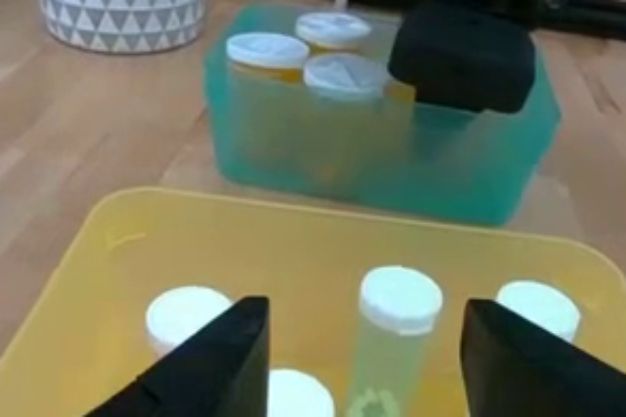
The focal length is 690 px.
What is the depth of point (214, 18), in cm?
62.3
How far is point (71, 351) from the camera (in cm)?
22.9
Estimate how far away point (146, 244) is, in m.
0.262
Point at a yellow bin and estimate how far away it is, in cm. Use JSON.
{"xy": [163, 238], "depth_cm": 26.3}
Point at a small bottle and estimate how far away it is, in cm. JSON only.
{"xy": [400, 294], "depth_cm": 22.7}
